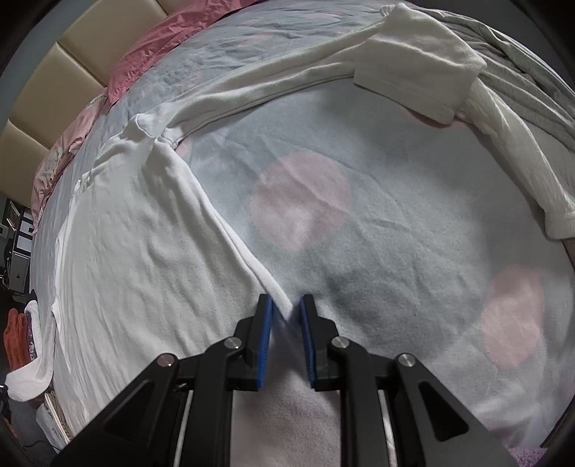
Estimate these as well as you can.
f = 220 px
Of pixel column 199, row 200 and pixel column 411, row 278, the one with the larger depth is pixel column 199, row 200.
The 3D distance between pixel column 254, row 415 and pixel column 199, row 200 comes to 16.8 centimeters.
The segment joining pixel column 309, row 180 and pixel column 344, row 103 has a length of 8.5 centimeters.
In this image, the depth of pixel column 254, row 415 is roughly 11.5 centimeters.
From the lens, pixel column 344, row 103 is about 15.8 centimeters away.
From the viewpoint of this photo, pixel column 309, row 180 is 14.7 centimeters away.
